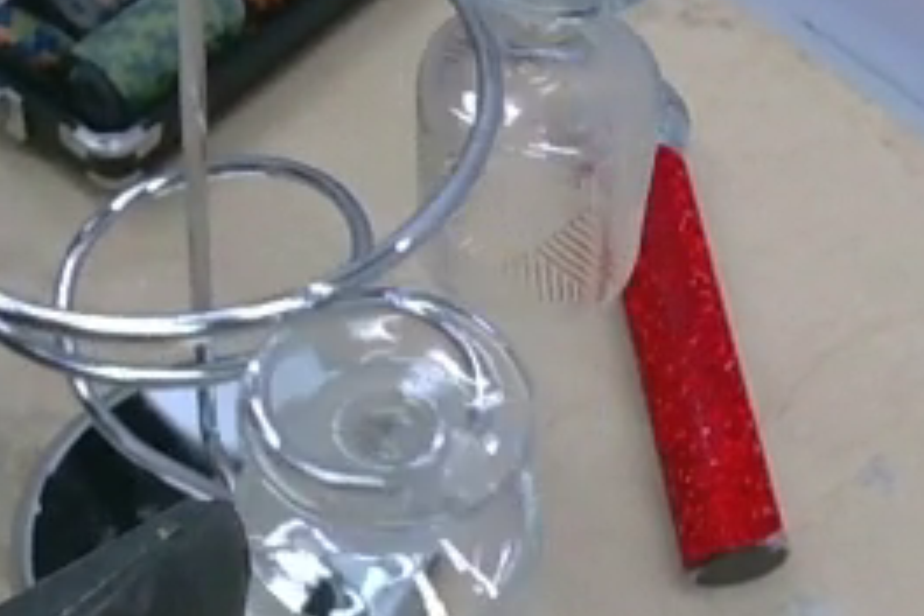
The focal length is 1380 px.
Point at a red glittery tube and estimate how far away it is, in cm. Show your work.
Location: (691, 362)
Edges: (641, 378), (736, 356)
Size in the image = √((736 - 641)² + (378 - 356)²) = 98 px
Actual size ≈ 3.8 cm
Depth = focal length × actual size / size in the image = 1380 × 3.8 / 98 = 53.5 cm
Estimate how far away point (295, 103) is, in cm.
60.5
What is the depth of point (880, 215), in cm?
63.8
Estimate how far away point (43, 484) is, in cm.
47.4
